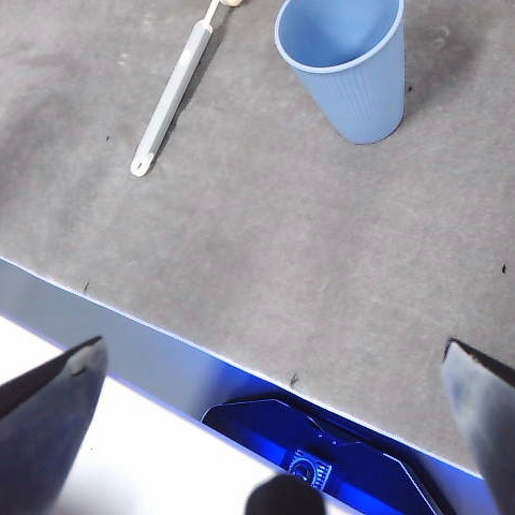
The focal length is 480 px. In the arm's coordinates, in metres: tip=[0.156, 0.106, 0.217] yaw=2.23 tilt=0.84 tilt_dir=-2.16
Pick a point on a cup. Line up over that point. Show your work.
Cup: at (341, 45)
Spot straight below the gripper: (380, 418)
Error right in the picture ≈ -0.001 m
Error up in the picture ≈ 0.265 m
Picture right, in the arm's axes = (cos(yaw), sin(yaw)) = (cos(2.23), sin(2.23)) = (-0.612, 0.790)
Picture up, in the arm's axes = (-sin(yaw), cos(yaw)) = (-0.790, -0.612)
Move = error right × picture right + error up × picture up = -0.001 × (-0.612, 0.790) + 0.265 × (-0.790, -0.612) = (-0.209, -0.163) m
Target = tip + move = (0.156, 0.106) + (-0.209, -0.163) = (-0.053, -0.057) m
Distance to move = √((-0.209)² + (-0.163)²) = 0.265 m
Lined up to begin with (within 0.02 m)? 0.265 ≥ 0.02, so no
